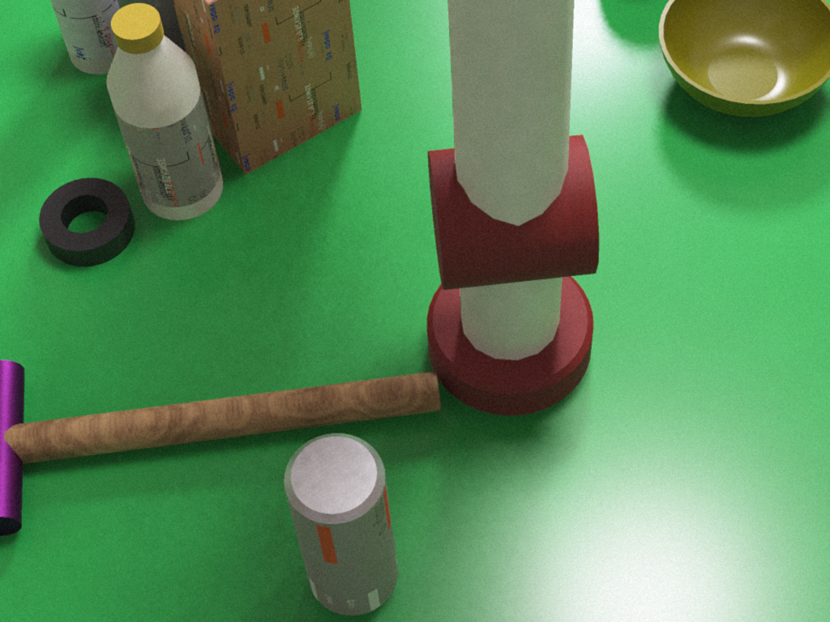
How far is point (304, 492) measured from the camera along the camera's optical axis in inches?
31.45

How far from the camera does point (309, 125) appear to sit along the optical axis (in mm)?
1086

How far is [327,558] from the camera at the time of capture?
0.831m

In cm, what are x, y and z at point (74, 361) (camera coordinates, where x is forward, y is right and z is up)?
(100.6, -22.2, -3.3)

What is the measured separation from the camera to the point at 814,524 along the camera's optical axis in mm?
921

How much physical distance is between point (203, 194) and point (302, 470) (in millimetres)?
307

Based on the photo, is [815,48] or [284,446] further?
[815,48]

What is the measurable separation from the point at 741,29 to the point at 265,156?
0.359 meters

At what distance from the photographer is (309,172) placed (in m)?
1.082

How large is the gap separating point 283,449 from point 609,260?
0.253 metres

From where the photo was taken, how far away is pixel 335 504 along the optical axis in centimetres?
79.4

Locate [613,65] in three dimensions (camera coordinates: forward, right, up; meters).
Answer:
(1.123, 0.145, 0.179)

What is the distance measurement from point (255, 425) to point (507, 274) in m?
0.201

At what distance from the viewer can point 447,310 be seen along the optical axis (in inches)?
38.30

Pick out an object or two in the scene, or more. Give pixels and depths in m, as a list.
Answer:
- bottle (162, 117): 0.973 m
- bowl (747, 52): 1.119 m

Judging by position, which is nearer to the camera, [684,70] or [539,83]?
[539,83]

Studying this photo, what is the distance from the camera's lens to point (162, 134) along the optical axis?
98.7 cm

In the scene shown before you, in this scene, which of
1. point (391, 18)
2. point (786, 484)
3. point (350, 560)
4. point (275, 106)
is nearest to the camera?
point (350, 560)
